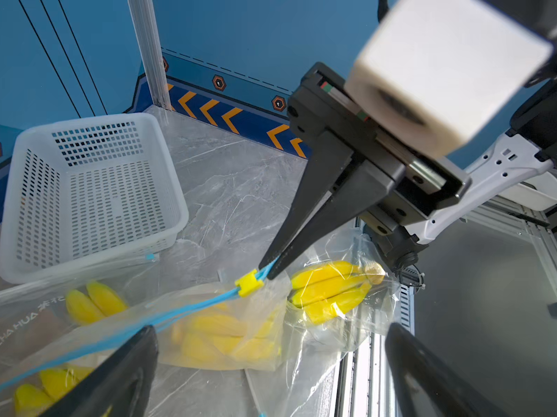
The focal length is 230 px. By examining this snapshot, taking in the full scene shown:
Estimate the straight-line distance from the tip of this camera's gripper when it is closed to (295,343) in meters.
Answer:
0.387

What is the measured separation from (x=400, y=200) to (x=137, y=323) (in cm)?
33.3

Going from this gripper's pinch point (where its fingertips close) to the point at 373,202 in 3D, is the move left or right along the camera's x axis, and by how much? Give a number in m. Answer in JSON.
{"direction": "right", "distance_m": 0.050}

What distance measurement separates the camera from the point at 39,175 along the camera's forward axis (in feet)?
1.515

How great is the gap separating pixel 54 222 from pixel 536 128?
0.800 meters

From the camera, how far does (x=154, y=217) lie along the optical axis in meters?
0.523

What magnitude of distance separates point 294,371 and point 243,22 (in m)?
0.733

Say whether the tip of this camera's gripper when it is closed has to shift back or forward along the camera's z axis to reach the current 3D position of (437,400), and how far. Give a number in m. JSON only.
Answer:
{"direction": "back", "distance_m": 0.023}

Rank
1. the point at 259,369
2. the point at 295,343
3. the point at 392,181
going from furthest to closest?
the point at 295,343 → the point at 259,369 → the point at 392,181

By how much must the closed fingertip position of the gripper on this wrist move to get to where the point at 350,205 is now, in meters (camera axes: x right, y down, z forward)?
(0.039, -0.050, 0.025)

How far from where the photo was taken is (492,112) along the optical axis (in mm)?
48

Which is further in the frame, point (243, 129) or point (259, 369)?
point (243, 129)

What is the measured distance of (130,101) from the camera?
71.3cm

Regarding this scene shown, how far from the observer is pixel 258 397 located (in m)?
0.381

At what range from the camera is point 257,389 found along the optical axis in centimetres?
38.6

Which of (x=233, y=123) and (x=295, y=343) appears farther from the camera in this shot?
(x=233, y=123)

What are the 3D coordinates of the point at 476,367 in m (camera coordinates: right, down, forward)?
(0.385, 0.290, 0.470)

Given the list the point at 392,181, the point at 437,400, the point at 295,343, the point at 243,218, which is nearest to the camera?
the point at 437,400

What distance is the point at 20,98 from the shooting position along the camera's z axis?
44.8 centimetres

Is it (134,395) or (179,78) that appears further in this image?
(179,78)

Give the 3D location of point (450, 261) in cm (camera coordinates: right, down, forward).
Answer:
(43.6, 12.6, 60.5)

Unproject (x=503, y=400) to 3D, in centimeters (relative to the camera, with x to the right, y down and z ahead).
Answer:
(41.2, 33.1, 44.4)

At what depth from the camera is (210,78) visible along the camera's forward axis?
0.710m

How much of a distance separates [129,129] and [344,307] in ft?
2.049

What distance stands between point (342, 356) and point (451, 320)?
26.9 centimetres

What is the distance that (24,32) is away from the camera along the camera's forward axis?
1.387ft

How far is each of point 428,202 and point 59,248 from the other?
1.918ft
